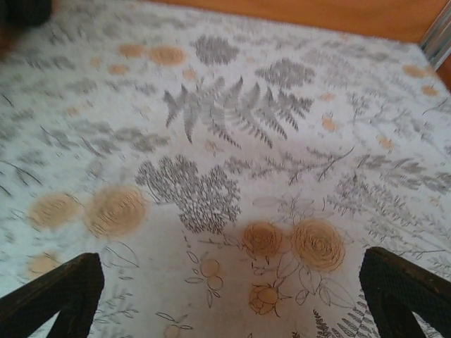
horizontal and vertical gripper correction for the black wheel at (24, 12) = 22 centimeters to the left and 9 centimeters up.
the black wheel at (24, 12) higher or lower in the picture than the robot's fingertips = Higher.
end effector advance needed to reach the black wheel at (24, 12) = 26 centimeters.
